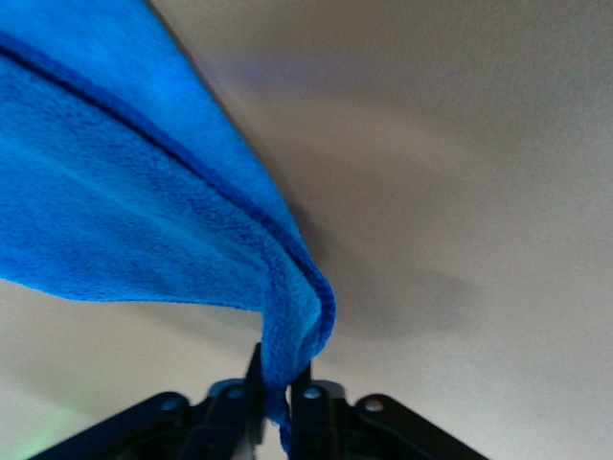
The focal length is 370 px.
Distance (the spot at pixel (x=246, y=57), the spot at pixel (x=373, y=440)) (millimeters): 116
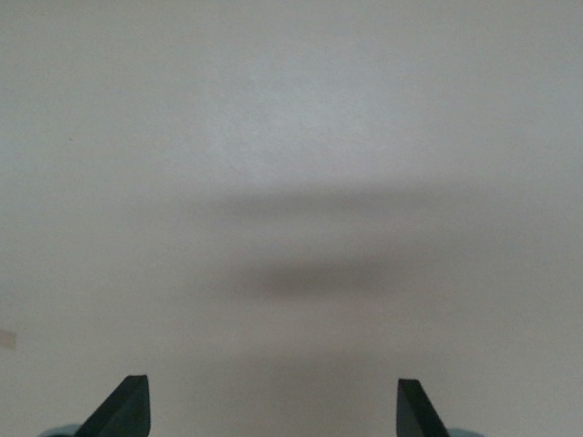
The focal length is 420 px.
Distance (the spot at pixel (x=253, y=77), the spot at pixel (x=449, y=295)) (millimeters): 343
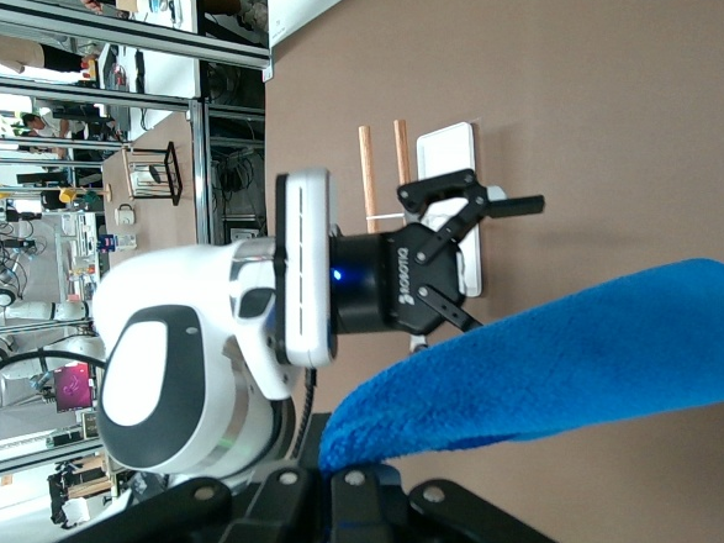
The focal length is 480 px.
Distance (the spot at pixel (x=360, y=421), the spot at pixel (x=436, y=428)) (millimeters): 19
